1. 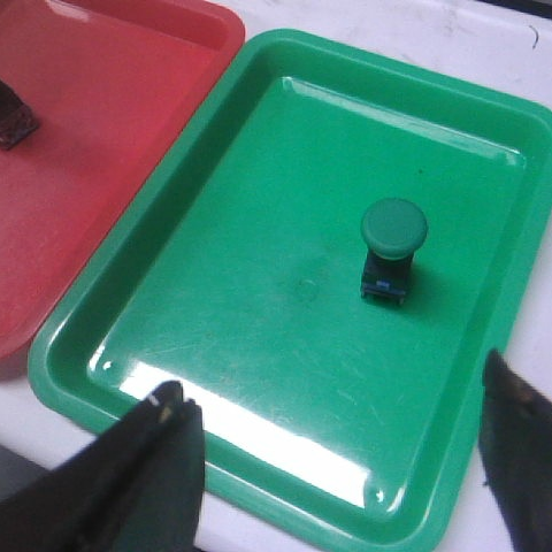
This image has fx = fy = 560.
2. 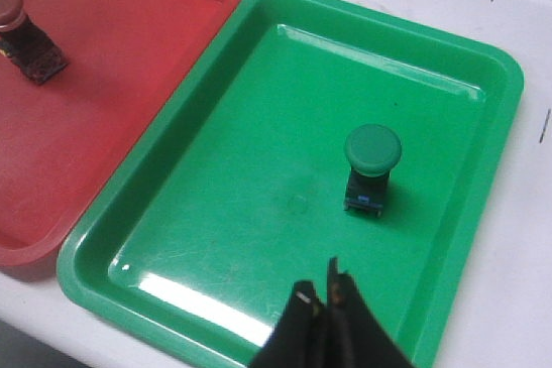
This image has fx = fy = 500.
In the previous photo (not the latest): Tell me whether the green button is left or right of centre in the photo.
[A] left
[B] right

B

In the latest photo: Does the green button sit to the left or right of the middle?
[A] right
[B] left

A

